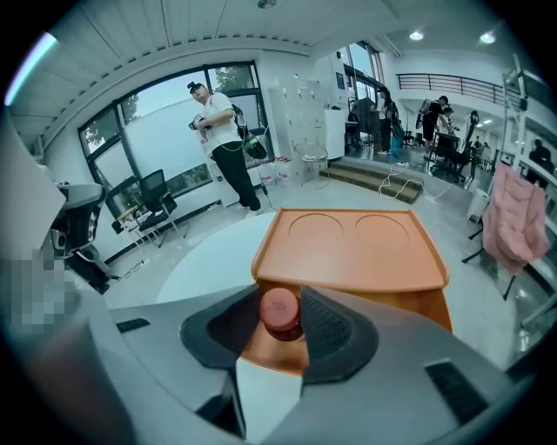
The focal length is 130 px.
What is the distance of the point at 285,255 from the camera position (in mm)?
171

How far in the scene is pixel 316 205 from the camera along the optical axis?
1.770m

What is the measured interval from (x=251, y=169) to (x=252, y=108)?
1.322 m

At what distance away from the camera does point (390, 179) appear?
1679mm

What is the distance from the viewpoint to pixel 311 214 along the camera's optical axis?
0.235 m

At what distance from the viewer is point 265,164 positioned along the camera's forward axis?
2492 millimetres

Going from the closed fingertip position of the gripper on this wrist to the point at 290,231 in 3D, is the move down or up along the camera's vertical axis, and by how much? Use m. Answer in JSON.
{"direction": "up", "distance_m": 0.034}

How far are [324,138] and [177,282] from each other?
301.6cm

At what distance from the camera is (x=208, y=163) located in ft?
5.889

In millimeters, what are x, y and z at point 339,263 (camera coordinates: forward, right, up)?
(148, 72, -53)

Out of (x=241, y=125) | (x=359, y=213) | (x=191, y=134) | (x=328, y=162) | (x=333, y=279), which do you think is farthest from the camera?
(x=328, y=162)

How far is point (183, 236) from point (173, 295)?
1.928 meters

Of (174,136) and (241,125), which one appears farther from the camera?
(174,136)

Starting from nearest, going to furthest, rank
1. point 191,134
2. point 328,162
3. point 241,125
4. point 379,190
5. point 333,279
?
1. point 333,279
2. point 241,125
3. point 379,190
4. point 191,134
5. point 328,162

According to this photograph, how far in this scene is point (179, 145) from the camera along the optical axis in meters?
1.905

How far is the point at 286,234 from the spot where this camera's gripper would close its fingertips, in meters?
0.105

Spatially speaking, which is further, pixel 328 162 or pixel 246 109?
pixel 328 162

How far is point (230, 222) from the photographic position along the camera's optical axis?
1.818 meters

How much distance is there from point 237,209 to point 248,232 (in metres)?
1.890

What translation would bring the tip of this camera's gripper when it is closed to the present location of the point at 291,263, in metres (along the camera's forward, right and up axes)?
(0.053, 0.022, -0.002)

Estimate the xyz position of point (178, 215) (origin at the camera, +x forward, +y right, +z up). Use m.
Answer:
(2.137, -1.918, 0.093)

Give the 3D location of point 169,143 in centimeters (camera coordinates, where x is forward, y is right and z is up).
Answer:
(178.9, -203.5, 140.1)

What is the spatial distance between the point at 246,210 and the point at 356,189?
1.797 metres

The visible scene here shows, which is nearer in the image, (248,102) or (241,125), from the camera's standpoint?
(241,125)

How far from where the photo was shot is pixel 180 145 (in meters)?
1.915

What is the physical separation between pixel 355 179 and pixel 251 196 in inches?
68.13

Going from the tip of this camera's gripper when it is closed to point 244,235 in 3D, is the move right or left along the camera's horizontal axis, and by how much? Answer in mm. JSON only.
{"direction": "left", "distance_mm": 88}
